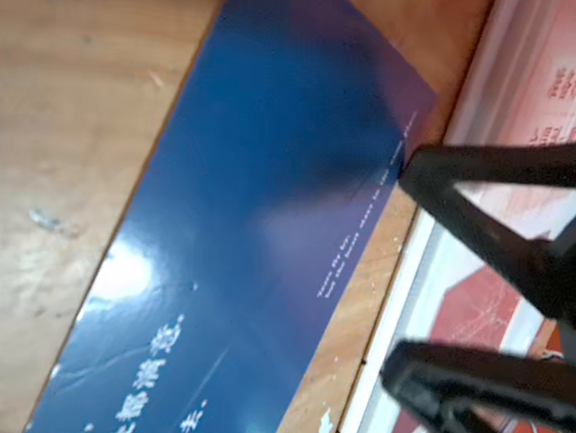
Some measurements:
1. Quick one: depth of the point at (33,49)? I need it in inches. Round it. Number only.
3
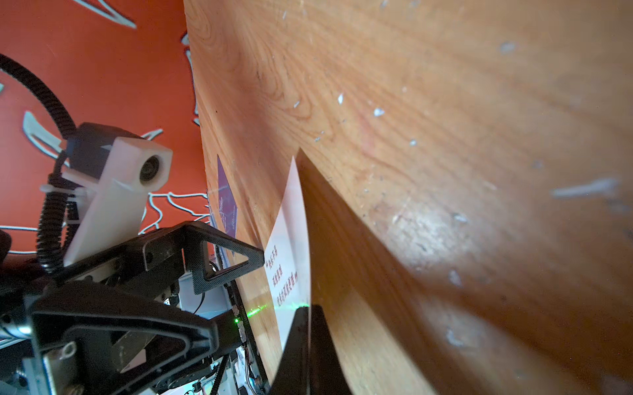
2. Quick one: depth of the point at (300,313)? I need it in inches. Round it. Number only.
3
